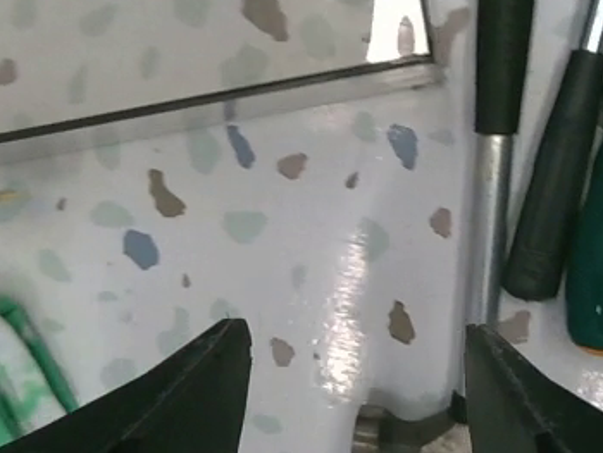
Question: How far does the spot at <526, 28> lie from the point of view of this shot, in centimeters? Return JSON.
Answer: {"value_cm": 20.1}

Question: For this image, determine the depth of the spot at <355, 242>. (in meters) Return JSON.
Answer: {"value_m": 0.233}

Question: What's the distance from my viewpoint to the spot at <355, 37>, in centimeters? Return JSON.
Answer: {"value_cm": 22.7}

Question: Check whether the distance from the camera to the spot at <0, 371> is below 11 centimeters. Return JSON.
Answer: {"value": false}

